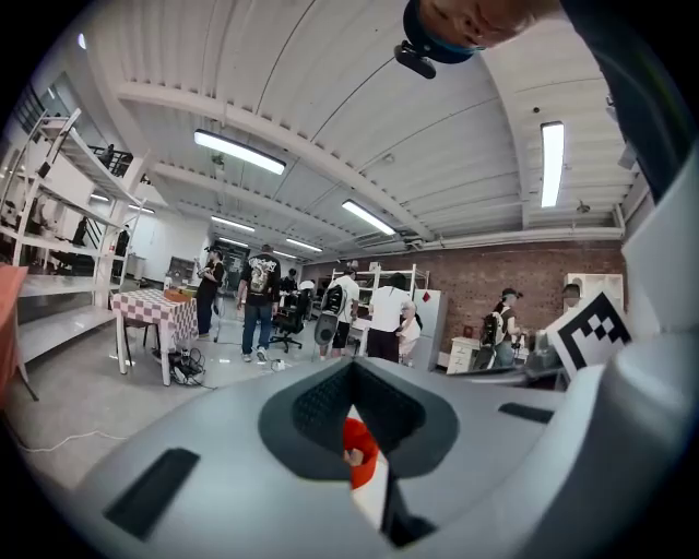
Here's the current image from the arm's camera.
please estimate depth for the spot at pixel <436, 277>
126.4 inches
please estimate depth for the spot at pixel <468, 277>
106.9 inches
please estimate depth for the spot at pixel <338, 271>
205.0 inches
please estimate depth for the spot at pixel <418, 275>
131.3 inches
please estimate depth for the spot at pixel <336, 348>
83.7 inches
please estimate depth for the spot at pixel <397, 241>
144.0 inches
